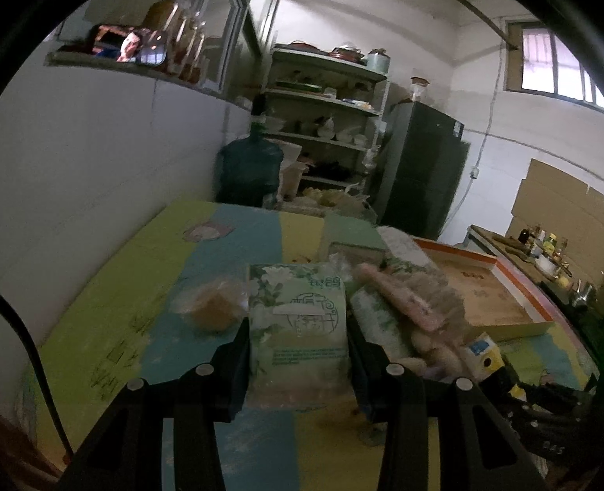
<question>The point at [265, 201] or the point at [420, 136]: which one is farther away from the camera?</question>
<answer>point at [420, 136]</answer>
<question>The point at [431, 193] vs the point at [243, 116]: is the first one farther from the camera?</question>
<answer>Yes.</answer>
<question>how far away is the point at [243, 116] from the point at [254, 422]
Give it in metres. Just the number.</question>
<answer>1.48</answer>
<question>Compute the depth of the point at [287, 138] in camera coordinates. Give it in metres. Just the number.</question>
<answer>1.94</answer>
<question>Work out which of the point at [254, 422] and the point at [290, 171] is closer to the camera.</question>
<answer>point at [254, 422]</answer>
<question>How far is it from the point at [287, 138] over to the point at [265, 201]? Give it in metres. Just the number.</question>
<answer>1.21</answer>
